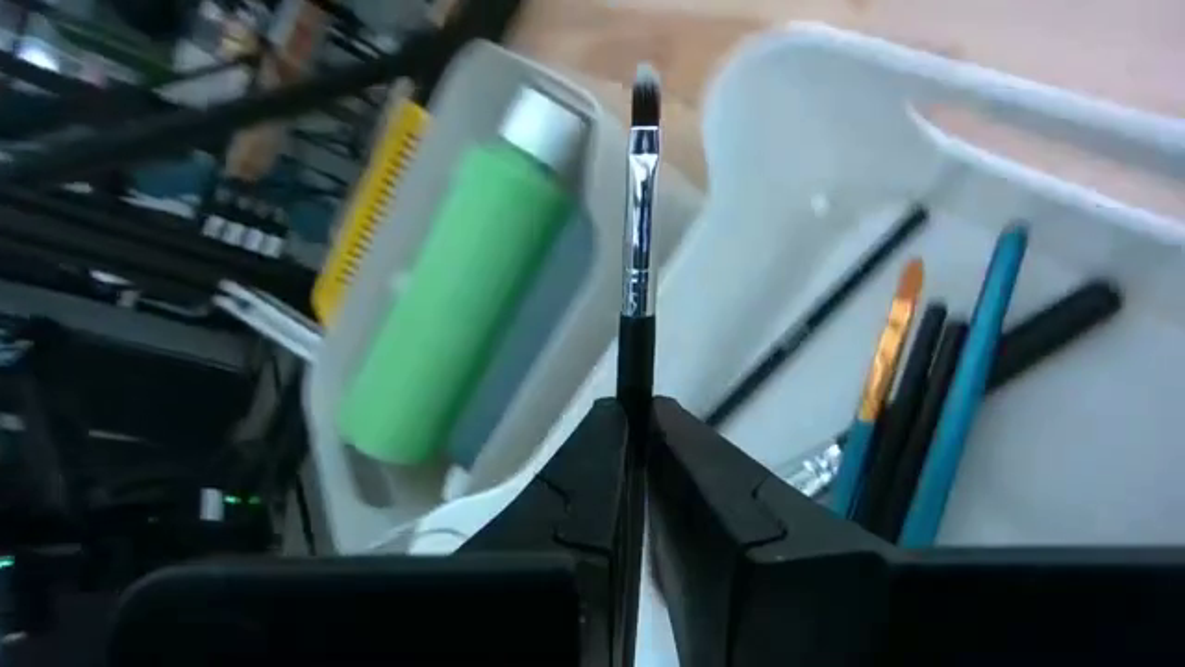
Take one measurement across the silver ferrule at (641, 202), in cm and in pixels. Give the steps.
Real span ≈ 3.4 cm
Endpoints: (638, 316), (644, 129)
Span in pixels = √((644 − 638)² + (316 − 129)²) = 187 px
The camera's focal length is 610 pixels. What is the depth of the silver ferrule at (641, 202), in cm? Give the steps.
Depth = focal length × real span ÷ span in pixels = 610 × 3.4 ÷ 187 = 11.1 cm
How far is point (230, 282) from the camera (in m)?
0.42
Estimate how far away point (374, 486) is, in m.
0.27
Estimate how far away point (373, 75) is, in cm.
40.6
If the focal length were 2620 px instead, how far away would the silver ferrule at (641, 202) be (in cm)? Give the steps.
Depth = focal length × real span ÷ span in pixels = 2620 × 3.4 ÷ 187 = 47.6 cm
